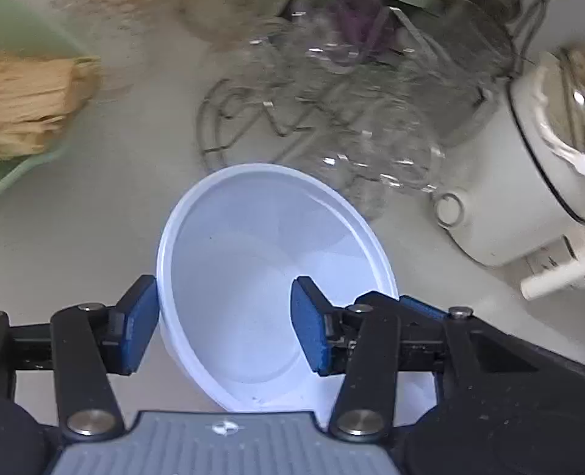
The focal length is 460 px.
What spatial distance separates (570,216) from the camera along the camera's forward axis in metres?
0.372

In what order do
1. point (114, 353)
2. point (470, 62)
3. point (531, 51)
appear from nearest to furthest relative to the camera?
point (114, 353), point (470, 62), point (531, 51)

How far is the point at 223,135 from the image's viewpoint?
35.1 cm

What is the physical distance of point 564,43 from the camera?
0.742 meters

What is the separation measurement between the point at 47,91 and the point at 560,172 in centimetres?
38.8

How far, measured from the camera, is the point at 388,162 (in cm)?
25.4

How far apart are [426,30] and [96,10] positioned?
0.311 meters

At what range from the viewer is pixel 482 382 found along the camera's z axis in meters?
0.073

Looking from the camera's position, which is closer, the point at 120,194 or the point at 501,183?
the point at 120,194

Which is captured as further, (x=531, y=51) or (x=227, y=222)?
(x=531, y=51)

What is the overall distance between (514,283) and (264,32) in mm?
410

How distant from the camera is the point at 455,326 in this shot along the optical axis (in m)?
0.100

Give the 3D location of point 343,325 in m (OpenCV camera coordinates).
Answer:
(0.014, 0.023, 0.119)

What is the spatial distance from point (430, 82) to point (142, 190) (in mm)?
235

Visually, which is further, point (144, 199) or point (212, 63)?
point (212, 63)

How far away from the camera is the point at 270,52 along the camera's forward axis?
0.958 ft

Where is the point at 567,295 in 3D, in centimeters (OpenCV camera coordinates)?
(40.8, 9.6, 58.5)

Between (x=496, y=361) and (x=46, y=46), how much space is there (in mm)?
288

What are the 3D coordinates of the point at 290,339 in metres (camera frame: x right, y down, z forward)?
(0.000, 0.045, 0.198)

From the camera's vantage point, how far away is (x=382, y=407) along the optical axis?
0.070 metres

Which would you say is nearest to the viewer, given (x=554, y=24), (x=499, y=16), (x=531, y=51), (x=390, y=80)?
(x=390, y=80)

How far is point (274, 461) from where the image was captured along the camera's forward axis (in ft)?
0.188

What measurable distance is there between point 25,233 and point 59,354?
0.205 m
